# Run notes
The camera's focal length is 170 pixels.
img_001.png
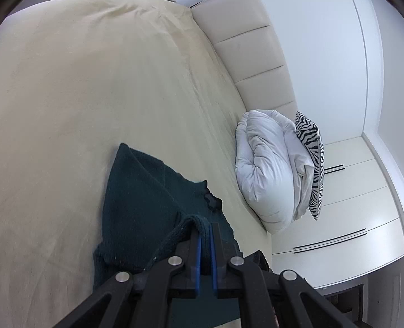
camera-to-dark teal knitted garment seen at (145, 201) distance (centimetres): 20.7
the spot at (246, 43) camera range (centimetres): 123.0
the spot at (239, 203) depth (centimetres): 61.7
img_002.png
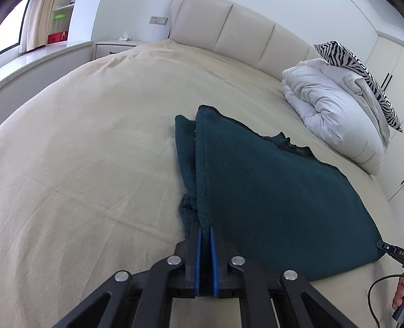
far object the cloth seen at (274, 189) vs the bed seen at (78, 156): cloth
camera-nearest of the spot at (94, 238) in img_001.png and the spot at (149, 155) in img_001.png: spot at (94, 238) in img_001.png
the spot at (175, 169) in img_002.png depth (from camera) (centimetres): 17.0
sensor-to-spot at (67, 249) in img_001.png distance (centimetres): 10.3
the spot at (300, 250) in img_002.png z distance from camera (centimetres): 13.8
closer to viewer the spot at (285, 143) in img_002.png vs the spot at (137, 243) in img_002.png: spot at (137, 243) in img_002.png
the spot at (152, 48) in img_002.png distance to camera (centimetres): 73.4
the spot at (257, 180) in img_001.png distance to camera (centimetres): 64.4
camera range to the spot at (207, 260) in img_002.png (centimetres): 10.0
